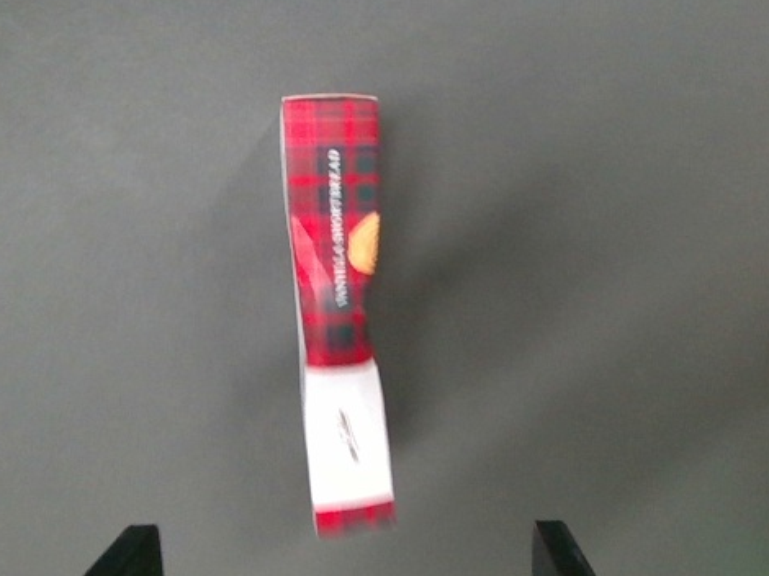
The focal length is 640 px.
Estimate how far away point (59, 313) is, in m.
0.364
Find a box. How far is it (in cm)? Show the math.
Location: (336, 308)
Edge pixels: (328, 95), (345, 529)
Size in the image = sqrt((345 - 328)**2 + (529 - 95)**2) = 434 px
Real size ~ 20.5 cm
Depth = focal length * real size / size in the image = 640 * 20.5 / 434 = 30.2 cm
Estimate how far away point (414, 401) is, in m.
0.420
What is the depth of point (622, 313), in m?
0.433
